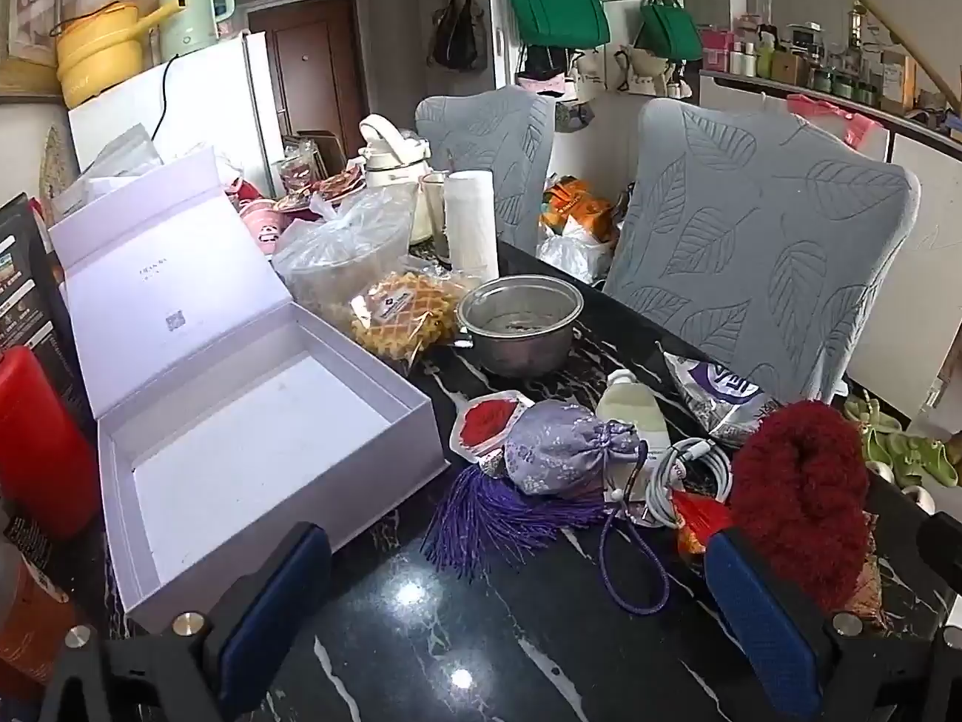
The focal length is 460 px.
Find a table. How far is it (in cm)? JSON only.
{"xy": [516, 672], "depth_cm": 19.2}
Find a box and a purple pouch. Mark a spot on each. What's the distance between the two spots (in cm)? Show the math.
Box: pixel (271, 427), depth ≈ 33.2 cm
Purple pouch: pixel (567, 449), depth ≈ 25.1 cm
Offset in the image plane ≈ 22.6 cm
Depth offset = 33.2 − 25.1 = 8.1 cm
Straight-line distance = √(offset in the image plane² + depth offset²) = √(22.6² + 8.1²) = 24.0 cm
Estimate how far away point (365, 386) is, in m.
0.33
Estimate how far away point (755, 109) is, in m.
1.18
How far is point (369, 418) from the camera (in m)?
0.33
